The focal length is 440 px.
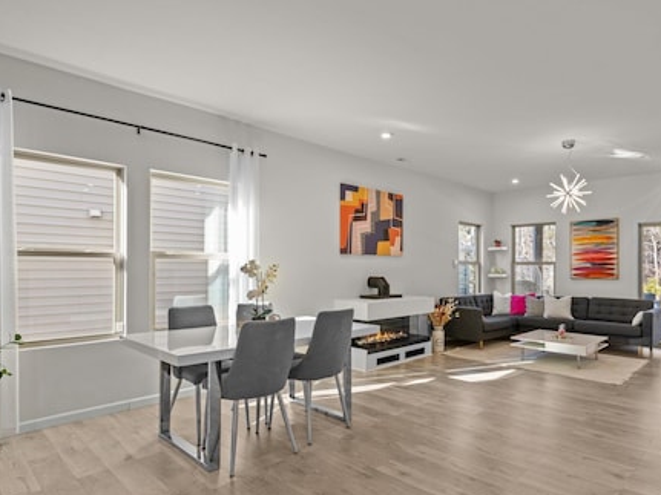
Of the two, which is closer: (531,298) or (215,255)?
(215,255)

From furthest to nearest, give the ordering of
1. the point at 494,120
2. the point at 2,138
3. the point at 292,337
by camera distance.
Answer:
1. the point at 494,120
2. the point at 2,138
3. the point at 292,337

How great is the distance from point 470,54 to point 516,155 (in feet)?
9.89

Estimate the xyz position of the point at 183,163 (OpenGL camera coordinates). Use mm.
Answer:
(-1374, 801, -4514)

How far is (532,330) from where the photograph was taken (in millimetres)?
6913

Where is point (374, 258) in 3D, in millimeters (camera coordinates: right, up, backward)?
(670, -160, -6306)

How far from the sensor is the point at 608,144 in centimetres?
506

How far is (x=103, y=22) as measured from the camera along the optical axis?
3072 mm

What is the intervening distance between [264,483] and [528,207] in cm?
705

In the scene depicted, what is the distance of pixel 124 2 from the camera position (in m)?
2.81

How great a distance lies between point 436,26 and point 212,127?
2.67m

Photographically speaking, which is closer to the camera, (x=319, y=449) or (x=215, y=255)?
(x=319, y=449)

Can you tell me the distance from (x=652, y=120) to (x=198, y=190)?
4665mm

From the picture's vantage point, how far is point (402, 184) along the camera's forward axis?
673 centimetres

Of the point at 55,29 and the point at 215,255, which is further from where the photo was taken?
the point at 215,255

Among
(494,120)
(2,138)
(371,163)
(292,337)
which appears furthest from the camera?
(371,163)

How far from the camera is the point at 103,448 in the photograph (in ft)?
10.6

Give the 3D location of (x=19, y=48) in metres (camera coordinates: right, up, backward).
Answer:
(-2.18, 1.41, -3.55)

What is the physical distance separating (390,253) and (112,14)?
440cm

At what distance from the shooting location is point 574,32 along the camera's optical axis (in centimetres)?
274

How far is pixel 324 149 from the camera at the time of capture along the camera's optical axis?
5707 mm

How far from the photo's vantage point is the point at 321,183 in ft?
18.5

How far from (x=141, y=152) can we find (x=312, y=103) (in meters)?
1.59
